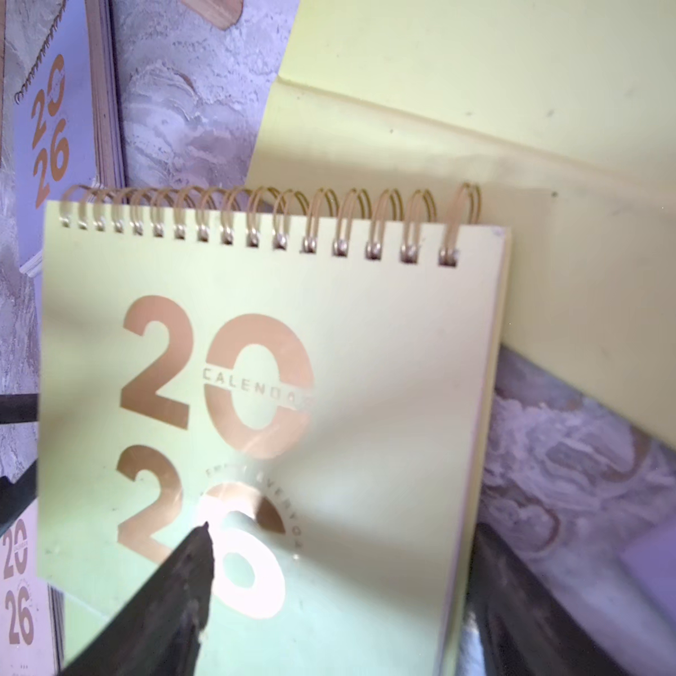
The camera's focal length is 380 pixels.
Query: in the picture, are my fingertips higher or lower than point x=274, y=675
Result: The fingertips are higher in the picture.
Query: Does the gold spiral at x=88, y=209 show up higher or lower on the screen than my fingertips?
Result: The gold spiral at x=88, y=209 is higher in the image.
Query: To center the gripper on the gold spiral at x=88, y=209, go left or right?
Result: I'd say left.
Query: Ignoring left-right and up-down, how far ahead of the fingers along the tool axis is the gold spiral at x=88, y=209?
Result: Around 6.6 centimeters to go.
